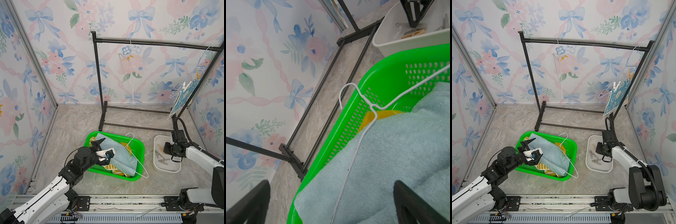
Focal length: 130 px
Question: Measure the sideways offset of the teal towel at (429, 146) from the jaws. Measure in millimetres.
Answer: 110 right

